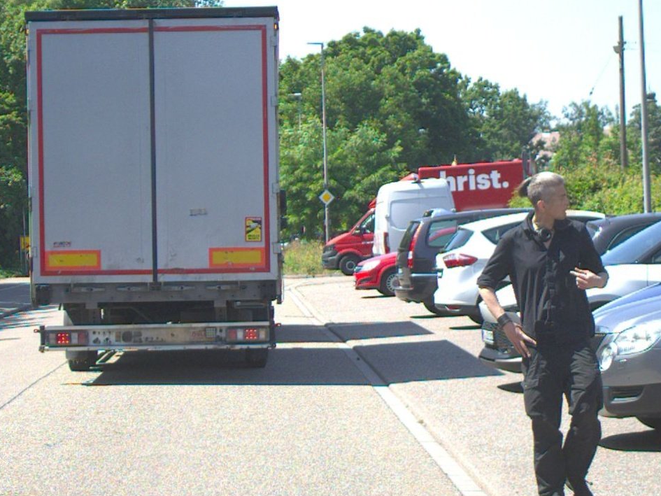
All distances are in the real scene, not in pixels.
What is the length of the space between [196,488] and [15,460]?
84.6 inches

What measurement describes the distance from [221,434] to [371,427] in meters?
1.47

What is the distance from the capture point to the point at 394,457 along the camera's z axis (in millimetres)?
16709

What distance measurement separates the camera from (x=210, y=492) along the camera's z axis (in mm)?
14427

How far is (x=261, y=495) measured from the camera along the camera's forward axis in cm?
1424

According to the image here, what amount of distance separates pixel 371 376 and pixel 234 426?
647cm

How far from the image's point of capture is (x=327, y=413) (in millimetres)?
20601

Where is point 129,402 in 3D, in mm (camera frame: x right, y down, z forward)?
(-1818, 1395, 21669)

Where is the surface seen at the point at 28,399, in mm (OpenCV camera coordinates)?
(-2822, 1403, 22260)

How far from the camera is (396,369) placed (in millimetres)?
26323

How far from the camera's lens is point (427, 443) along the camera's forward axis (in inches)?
703

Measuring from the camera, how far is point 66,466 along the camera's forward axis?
16.0 m

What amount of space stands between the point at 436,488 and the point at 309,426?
14.8 feet

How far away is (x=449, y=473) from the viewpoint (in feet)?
51.5

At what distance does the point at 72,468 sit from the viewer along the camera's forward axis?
15.8 meters

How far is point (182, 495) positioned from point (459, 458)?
10.3ft

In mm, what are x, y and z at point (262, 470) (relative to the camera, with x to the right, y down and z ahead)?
(-447, 1459, 15806)
